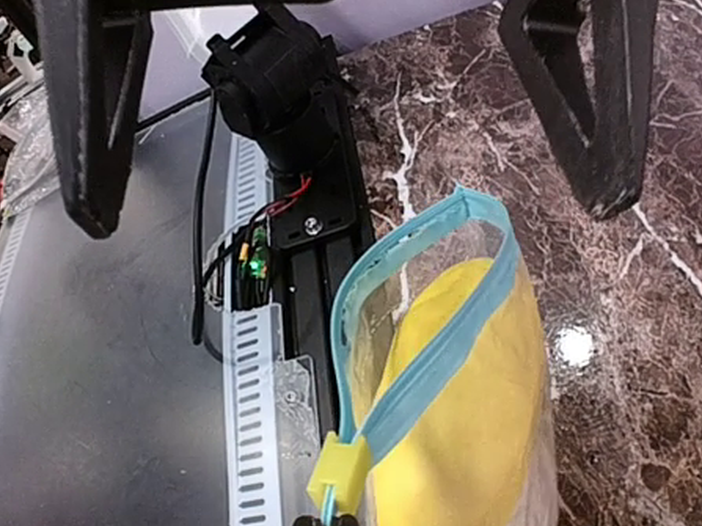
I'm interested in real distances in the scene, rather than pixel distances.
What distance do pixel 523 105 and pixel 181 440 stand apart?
1.254ft

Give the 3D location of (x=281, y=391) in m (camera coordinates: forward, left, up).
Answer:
(0.357, 0.047, -0.088)

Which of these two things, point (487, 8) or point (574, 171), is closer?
point (574, 171)

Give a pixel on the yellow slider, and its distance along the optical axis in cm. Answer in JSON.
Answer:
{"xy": [340, 476], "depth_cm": 9.7}

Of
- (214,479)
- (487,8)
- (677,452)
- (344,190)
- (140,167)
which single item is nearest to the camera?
(677,452)

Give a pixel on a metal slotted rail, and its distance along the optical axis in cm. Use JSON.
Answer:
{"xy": [255, 405], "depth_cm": 35.9}

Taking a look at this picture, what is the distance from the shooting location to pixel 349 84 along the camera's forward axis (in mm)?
535

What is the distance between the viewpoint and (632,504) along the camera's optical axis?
241 mm

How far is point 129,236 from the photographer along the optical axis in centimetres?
52.5

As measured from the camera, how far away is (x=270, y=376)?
36.8 cm

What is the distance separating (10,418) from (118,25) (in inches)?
19.24

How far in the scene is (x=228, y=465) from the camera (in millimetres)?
339

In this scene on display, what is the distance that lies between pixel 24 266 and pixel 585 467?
2.068 feet

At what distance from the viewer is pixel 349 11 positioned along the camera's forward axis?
22.52 inches

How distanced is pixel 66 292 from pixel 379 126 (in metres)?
0.36

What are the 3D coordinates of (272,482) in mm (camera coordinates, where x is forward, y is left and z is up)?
(322, 49, -140)

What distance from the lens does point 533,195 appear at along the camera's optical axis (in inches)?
14.83

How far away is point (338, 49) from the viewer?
601 mm
